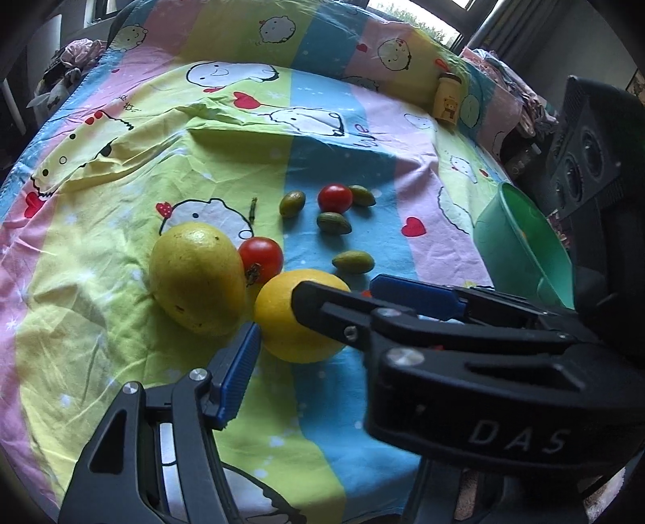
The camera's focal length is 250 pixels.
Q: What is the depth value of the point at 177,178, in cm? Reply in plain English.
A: The distance between the lens and the point at 177,178 is 15 centimeters.
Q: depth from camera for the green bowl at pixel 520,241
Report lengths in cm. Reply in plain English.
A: The green bowl at pixel 520,241 has a depth from the camera of 19 centimeters.
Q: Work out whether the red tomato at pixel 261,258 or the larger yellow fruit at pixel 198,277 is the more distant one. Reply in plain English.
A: When the red tomato at pixel 261,258 and the larger yellow fruit at pixel 198,277 are compared by camera distance, the farther is the red tomato.
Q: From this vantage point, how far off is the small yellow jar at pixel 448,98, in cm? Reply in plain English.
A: The depth of the small yellow jar at pixel 448,98 is 44 centimeters.
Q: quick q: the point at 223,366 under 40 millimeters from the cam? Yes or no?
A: no
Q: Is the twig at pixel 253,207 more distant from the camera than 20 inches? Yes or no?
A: no
